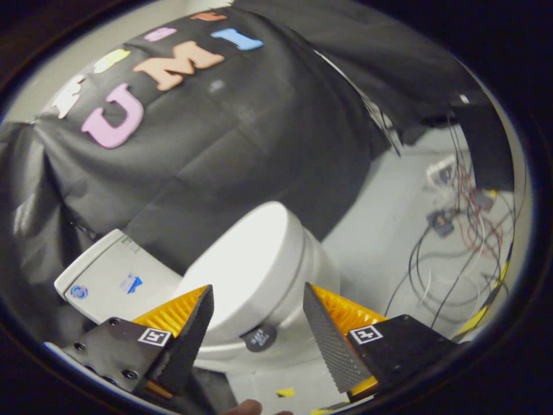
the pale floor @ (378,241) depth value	703 millimetres
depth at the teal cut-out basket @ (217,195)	No teal cut-out basket in view
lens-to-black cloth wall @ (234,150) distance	679 millimetres
